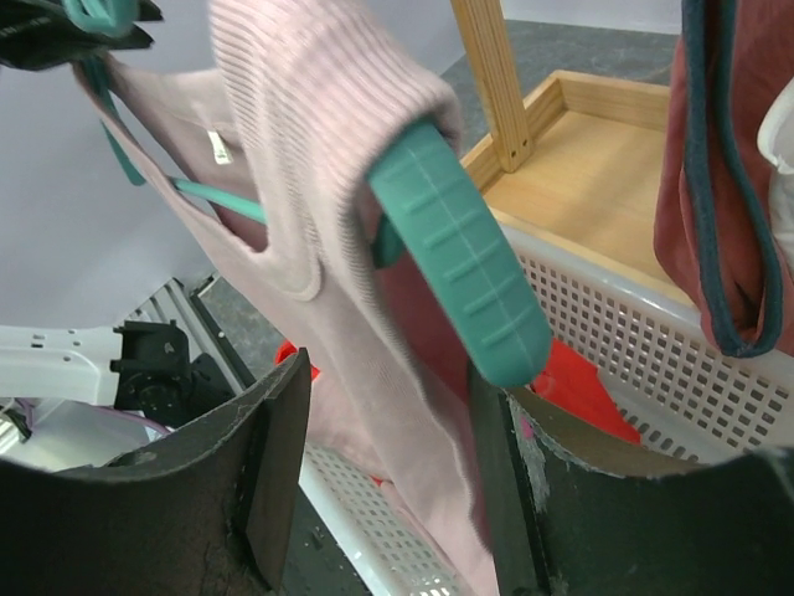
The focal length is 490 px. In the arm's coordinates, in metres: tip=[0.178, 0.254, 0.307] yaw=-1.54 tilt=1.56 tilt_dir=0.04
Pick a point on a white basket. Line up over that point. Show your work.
White basket: pixel (699, 404)
Spot straight below the gripper: (545, 555)
Offset right in the picture: about 0.129 m
Offset up in the picture: about 0.079 m
Picture right, in the arm's axes = (cos(yaw), sin(yaw)) = (cos(-1.54), sin(-1.54)) = (0.031, -1.000)
Picture up, in the arm's axes = (-sin(yaw), cos(yaw)) = (1.000, 0.031)
Move = offset right * picture right + offset up * picture up = 0.129 * (0.031, -1.000) + 0.079 * (1.000, 0.031) = (0.083, -0.127) m
Goal = tip + move = (0.178, 0.254) + (0.083, -0.127) = (0.261, 0.127) m
Distance to move = sqrt(0.083^2 + (-0.127)^2) = 0.152 m
Lined up to begin with (within 0.02 m)? 0.152 >= 0.02, so no
